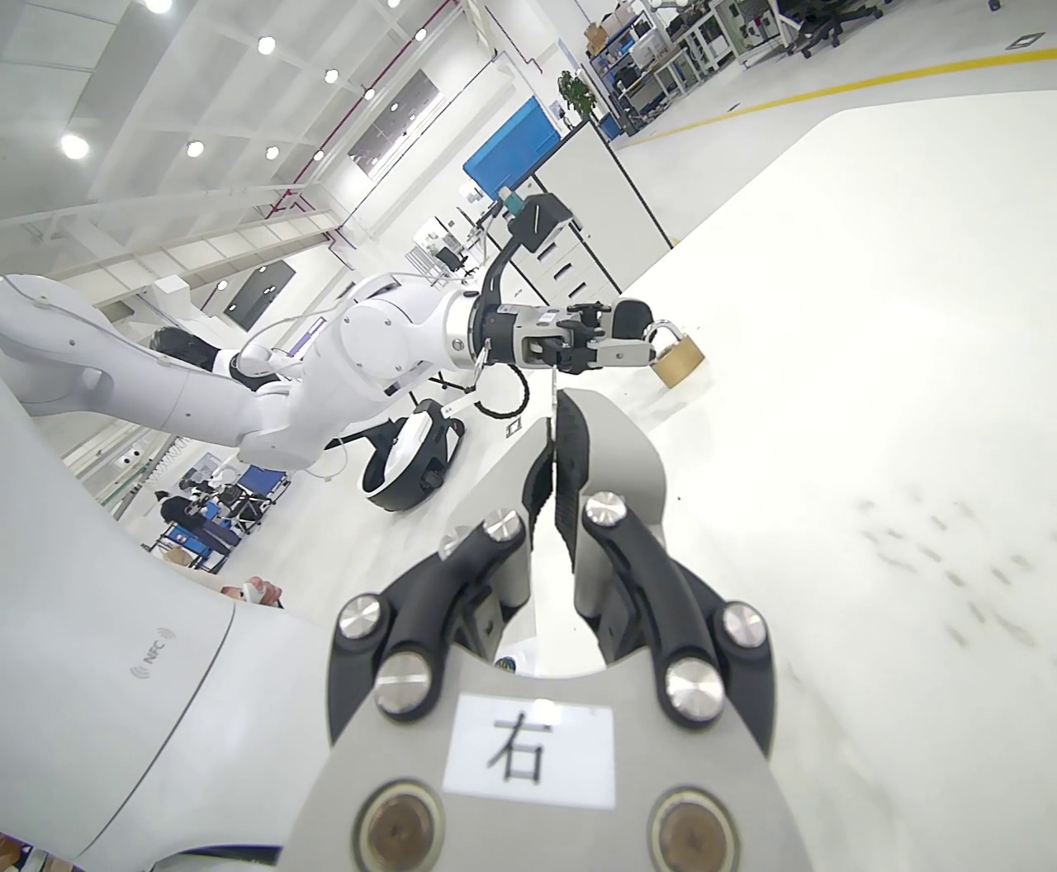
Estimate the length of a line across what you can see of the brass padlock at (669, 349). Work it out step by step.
Physical span: about 3.9 cm
Endpoints: (650, 365), (686, 336)
Span in the image = sqrt((686 - 650)^2 + (365 - 336)^2) = 46 px
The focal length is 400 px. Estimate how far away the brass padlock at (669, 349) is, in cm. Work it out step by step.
Depth = focal length * physical span / span in the image = 400 * 3.9 / 46 = 33.9 cm
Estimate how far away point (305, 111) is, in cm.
441.5
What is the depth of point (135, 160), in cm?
310.9
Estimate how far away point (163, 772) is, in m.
0.228
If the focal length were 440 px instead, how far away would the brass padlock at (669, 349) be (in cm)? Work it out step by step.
Depth = focal length * physical span / span in the image = 440 * 3.9 / 46 = 37.3 cm
